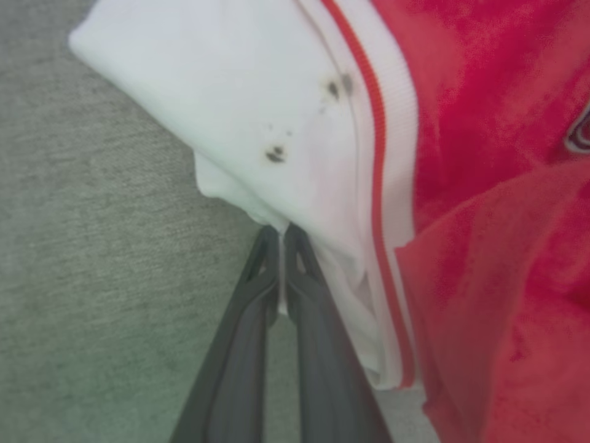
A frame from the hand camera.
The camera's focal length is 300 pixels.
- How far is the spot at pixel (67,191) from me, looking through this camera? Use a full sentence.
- Seen from the camera, the spot at pixel (67,191) lies at a depth of 0.086 m.
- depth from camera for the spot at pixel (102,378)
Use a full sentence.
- From the look of it, the spot at pixel (102,378) is 0.093 m from the camera.
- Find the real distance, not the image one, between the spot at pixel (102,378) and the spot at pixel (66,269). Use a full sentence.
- Taking depth into account, the spot at pixel (102,378) and the spot at pixel (66,269) are 0.036 m apart.
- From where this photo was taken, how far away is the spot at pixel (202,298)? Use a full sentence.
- The spot at pixel (202,298) lies at roughly 0.094 m from the camera.
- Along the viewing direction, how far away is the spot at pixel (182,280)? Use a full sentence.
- The depth at the spot at pixel (182,280) is 0.093 m.
